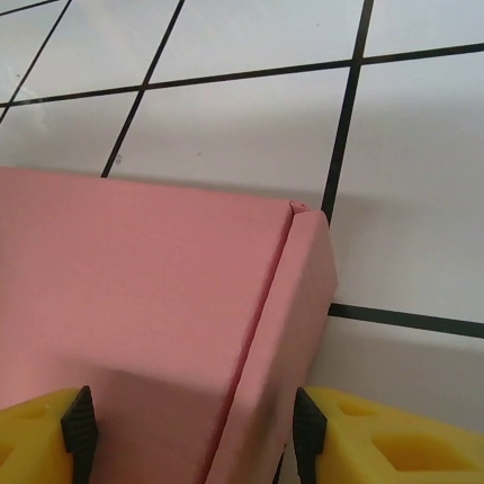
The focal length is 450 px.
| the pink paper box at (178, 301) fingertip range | 24 mm. |
